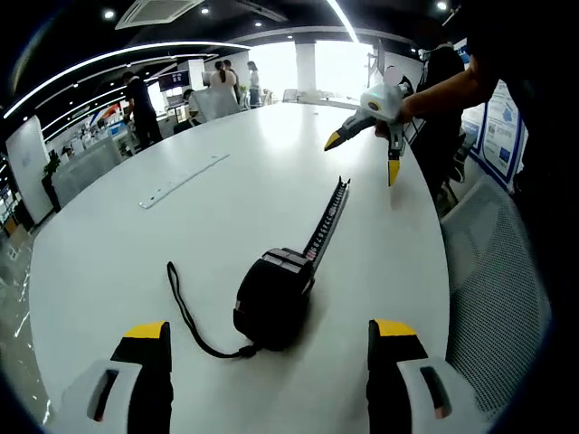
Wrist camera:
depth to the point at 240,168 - 45.6cm
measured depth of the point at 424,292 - 19.5cm
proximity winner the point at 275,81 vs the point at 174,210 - the point at 174,210
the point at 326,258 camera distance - 25.0cm
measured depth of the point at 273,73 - 384.5cm
